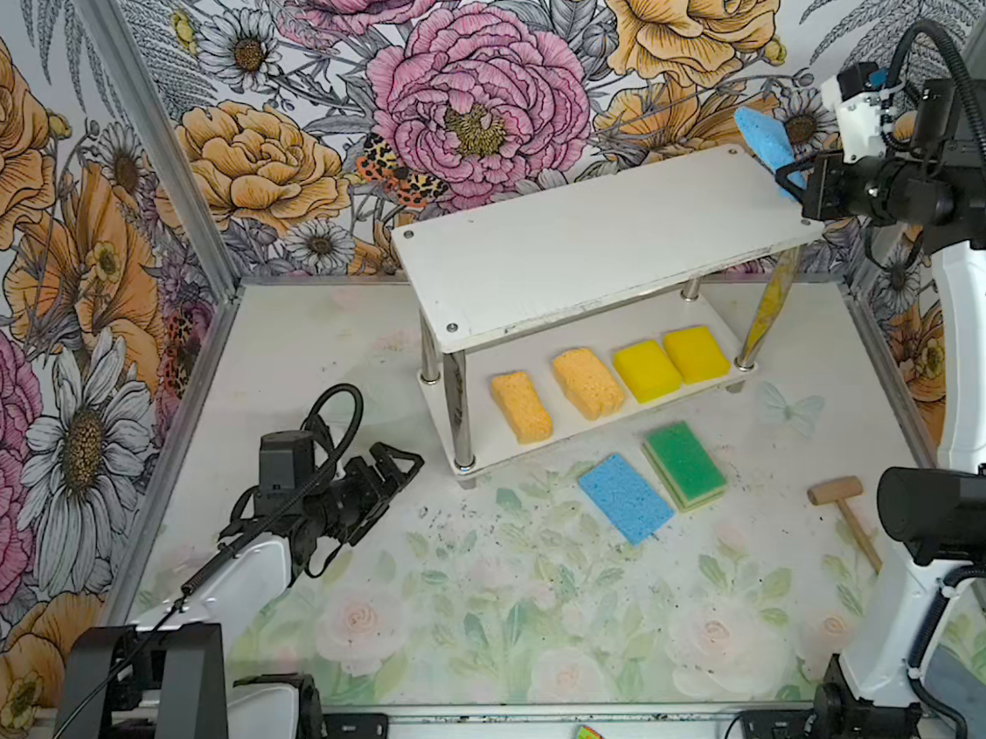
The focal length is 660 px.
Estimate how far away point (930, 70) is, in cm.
98.5
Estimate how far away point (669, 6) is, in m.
0.916
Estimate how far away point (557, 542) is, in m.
0.915
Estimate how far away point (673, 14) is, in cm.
92.4
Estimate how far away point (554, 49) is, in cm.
96.3
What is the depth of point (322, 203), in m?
1.160
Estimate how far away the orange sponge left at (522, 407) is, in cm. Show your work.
Opposite edges: (503, 371), (542, 443)
True size: about 12.3 cm
Size in the image = sqrt((542 - 503)^2 + (443 - 371)^2) = 82 px
Depth = focal length * true size / size in the image = 660 * 12.3 / 82 = 99.0 cm
